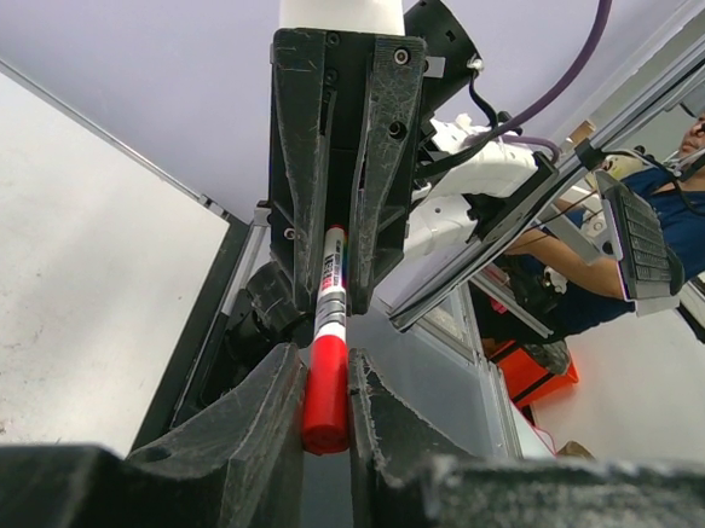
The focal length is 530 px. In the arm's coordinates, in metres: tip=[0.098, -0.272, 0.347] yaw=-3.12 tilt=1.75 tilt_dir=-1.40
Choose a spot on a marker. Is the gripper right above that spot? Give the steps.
Marker: at (324, 405)
Going straight down, the gripper lands at: (323, 355)
Offset right in the picture ≈ -0.005 m
Offset up in the picture ≈ -0.026 m
Picture right, in the arm's axes = (cos(yaw), sin(yaw)) = (cos(-3.12), sin(-3.12)) = (-1.000, -0.022)
Picture up, in the arm's axes = (-sin(yaw), cos(yaw)) = (0.022, -1.000)
Move = offset right · picture right + offset up · picture up = -0.005 · (-1.000, -0.022) + (-0.026) · (0.022, -1.000) = (0.004, 0.026) m
Goal = tip + move = (0.098, -0.272) + (0.004, 0.026) = (0.102, -0.246) m
Distance to move = √(0.004² + 0.026²) = 0.026 m
Lined up (within 0.02 m)? 0.026 ≥ 0.02, so no
